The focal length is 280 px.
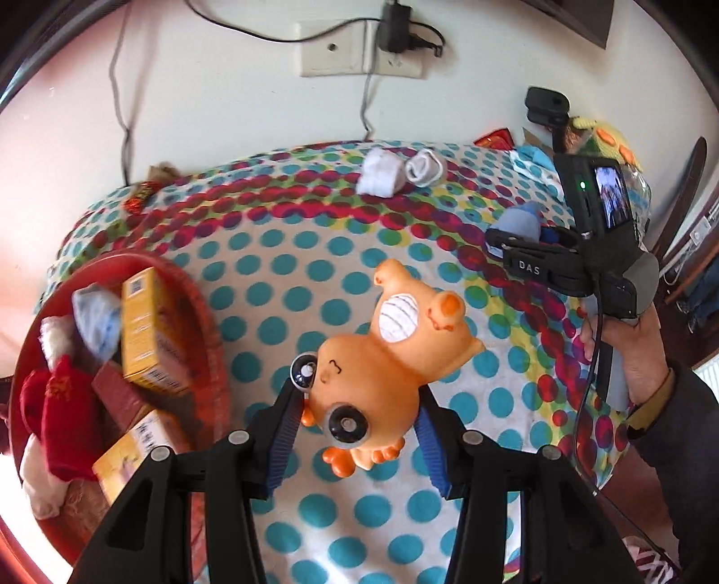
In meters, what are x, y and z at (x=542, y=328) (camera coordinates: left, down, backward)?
(-0.176, 0.016, -0.216)

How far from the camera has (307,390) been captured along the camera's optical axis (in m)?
0.105

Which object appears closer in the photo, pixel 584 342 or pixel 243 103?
pixel 584 342

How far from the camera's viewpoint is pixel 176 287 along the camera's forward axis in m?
0.186

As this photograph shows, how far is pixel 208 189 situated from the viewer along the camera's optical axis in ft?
0.978

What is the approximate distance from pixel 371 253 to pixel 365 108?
0.808 ft

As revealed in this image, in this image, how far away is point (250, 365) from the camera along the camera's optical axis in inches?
7.48

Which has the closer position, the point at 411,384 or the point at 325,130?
the point at 411,384

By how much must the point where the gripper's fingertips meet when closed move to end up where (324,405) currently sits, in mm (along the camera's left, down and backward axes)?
(11, 0, 33)

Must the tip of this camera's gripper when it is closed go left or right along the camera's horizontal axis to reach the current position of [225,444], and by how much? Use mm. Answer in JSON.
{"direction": "left", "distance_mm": 39}

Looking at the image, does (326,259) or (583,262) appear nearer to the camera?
(583,262)

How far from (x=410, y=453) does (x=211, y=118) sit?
433 millimetres

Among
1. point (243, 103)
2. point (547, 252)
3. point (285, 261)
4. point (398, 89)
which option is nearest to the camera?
point (547, 252)

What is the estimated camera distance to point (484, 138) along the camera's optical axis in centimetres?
38.4

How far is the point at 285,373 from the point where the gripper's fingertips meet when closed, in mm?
77

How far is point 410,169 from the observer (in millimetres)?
265

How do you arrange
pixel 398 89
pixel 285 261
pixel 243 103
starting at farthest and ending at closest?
pixel 398 89
pixel 243 103
pixel 285 261

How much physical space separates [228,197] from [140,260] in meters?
0.137

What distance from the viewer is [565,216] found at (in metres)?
0.314

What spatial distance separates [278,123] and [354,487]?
0.418m

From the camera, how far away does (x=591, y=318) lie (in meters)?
0.148

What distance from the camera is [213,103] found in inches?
9.76

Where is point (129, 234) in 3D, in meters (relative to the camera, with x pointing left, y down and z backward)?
(0.287, -0.097, -0.255)

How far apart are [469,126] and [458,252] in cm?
29.3

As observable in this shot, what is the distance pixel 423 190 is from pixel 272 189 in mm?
180

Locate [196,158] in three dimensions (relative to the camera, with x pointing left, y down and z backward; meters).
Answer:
(0.231, -0.222, -0.309)

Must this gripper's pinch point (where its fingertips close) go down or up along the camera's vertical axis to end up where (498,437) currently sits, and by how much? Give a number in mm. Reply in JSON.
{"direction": "down", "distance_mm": 59}
